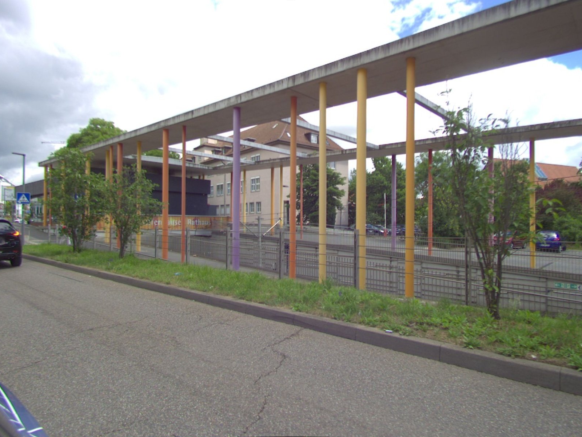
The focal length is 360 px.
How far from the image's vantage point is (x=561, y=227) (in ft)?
99.5

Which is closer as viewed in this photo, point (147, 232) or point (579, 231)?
point (147, 232)

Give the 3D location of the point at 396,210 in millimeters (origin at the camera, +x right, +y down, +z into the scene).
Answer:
(16203, -1191, 55723)

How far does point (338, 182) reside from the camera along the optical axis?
39.6 meters

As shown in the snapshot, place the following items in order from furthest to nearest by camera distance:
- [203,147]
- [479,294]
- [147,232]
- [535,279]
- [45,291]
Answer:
[203,147]
[479,294]
[535,279]
[147,232]
[45,291]

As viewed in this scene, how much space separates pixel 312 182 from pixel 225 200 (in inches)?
978

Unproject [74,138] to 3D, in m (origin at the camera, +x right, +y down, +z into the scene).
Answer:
(-36.06, -12.89, 60.54)

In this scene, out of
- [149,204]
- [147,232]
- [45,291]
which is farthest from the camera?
[147,232]

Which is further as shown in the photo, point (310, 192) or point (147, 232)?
point (310, 192)

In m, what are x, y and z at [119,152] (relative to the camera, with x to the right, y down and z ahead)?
(-10.50, -3.94, 22.31)

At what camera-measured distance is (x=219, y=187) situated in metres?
63.3

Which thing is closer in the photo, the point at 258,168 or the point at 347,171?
the point at 258,168

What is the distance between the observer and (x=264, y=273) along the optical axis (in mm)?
15986

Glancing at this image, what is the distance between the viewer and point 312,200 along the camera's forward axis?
3976 centimetres

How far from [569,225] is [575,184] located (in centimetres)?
1810

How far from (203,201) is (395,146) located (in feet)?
71.1

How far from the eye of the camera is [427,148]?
20.9m

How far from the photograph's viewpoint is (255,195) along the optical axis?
178 ft

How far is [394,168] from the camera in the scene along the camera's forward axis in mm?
58146

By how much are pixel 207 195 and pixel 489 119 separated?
111 ft

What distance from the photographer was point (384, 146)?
21.8m

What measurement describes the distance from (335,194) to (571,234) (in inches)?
815

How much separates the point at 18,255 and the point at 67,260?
1639 millimetres
